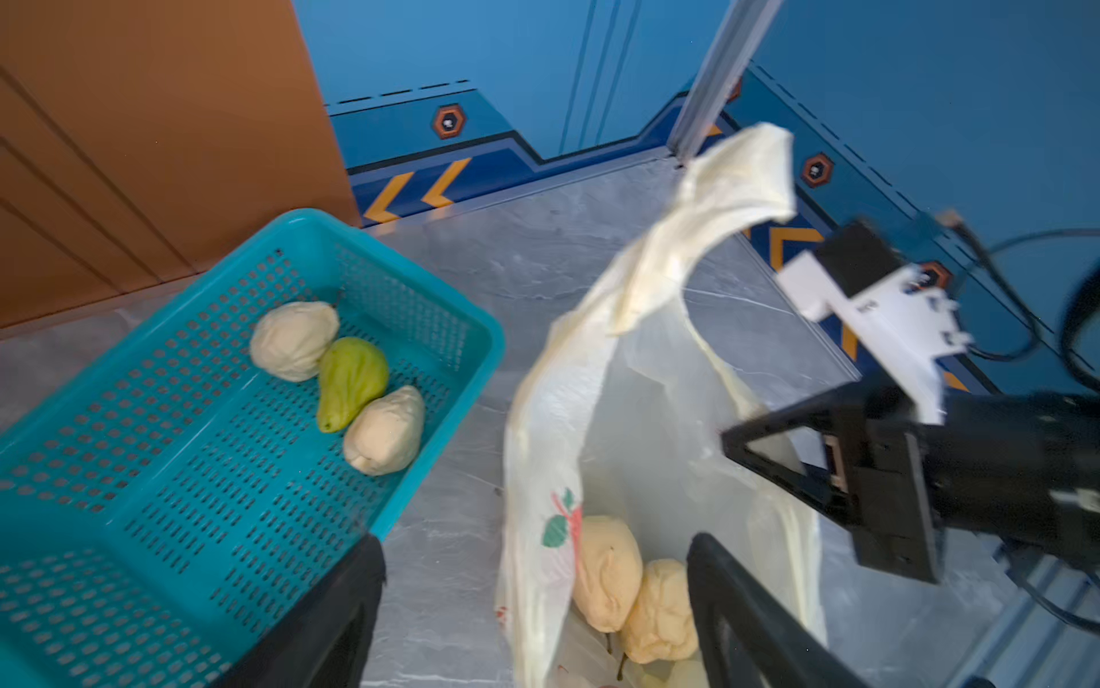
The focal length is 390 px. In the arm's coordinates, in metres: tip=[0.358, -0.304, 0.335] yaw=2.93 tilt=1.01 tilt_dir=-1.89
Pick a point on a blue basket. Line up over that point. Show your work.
Blue basket: at (148, 453)
Going straight down, the gripper lands at: (506, 564)
Gap right in the image: about -0.304 m
Gap up in the image: about 0.086 m
Image right, in the arm's axes = (cos(yaw), sin(yaw)) = (cos(2.93), sin(2.93)) = (-0.978, 0.210)
Image up, in the arm's axes = (-sin(yaw), cos(yaw)) = (-0.210, -0.978)
Move = gap right * image right + gap up * image up = -0.304 * (-0.978, 0.210) + 0.086 * (-0.210, -0.978) = (0.279, -0.148) m
Target = tip + move = (0.358, -0.304) + (0.279, -0.148) = (0.637, -0.452) m
Distance to move = sqrt(0.279^2 + (-0.148)^2) = 0.316 m
Lined up already (within 0.02 m)? 0.316 >= 0.02, so no
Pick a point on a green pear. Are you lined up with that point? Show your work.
Green pear: at (349, 381)
Going straight down, the gripper lands at: (506, 564)
Gap right in the image: about -0.138 m
Gap up in the image: about 0.147 m
Image right, in the arm's axes = (cos(yaw), sin(yaw)) = (cos(2.93), sin(2.93)) = (-0.978, 0.210)
Image up, in the arm's axes = (-sin(yaw), cos(yaw)) = (-0.210, -0.978)
Move = gap right * image right + gap up * image up = -0.138 * (-0.978, 0.210) + 0.147 * (-0.210, -0.978) = (0.104, -0.173) m
Target = tip + move = (0.358, -0.304) + (0.104, -0.173) = (0.462, -0.477) m
Distance to move = sqrt(0.104^2 + (-0.173)^2) = 0.202 m
Lined up (within 0.02 m)? 0.202 >= 0.02, so no
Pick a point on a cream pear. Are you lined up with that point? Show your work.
Cream pear: at (295, 340)
Going straight down, the gripper lands at: (506, 564)
Gap right in the image: about -0.193 m
Gap up in the image: about 0.180 m
Image right, in the arm's axes = (cos(yaw), sin(yaw)) = (cos(2.93), sin(2.93)) = (-0.978, 0.210)
Image up, in the arm's axes = (-sin(yaw), cos(yaw)) = (-0.210, -0.978)
Move = gap right * image right + gap up * image up = -0.193 * (-0.978, 0.210) + 0.180 * (-0.210, -0.978) = (0.151, -0.217) m
Target = tip + move = (0.358, -0.304) + (0.151, -0.217) = (0.509, -0.521) m
Distance to move = sqrt(0.151^2 + (-0.217)^2) = 0.264 m
Lined up (within 0.02 m)? 0.264 >= 0.02, so no
